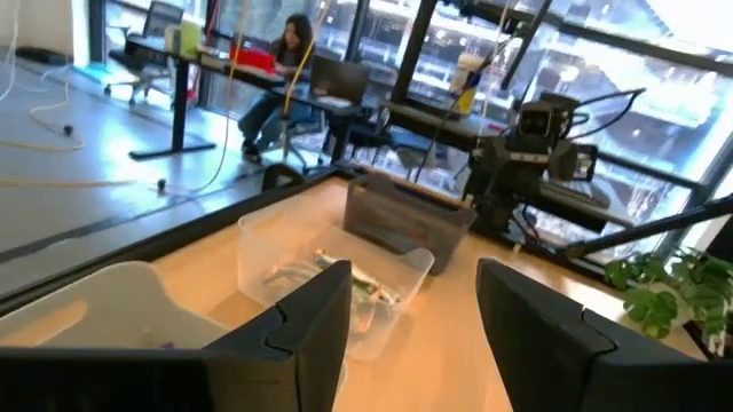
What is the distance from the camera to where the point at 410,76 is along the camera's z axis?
1.12 meters

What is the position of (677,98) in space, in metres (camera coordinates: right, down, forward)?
(2.267, -0.819, 2.704)

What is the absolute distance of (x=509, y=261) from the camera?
674 millimetres

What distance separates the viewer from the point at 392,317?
34.9 cm

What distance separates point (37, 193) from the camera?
181.3 centimetres

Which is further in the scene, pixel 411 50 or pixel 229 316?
pixel 411 50

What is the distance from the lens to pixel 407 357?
38.6 centimetres

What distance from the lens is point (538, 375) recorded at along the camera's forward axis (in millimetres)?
71

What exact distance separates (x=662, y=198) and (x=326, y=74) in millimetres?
2767

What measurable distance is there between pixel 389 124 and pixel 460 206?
0.43 m

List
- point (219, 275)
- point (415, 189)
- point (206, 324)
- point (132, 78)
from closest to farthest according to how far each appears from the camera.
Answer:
point (206, 324)
point (219, 275)
point (415, 189)
point (132, 78)

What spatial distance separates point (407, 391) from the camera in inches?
13.54

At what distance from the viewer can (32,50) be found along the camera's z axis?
3.39 m

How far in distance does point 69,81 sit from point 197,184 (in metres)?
2.24

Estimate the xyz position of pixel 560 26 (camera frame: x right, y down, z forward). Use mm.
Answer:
(1439, -1382, 2772)

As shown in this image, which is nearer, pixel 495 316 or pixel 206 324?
pixel 495 316

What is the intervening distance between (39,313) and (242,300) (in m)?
0.18
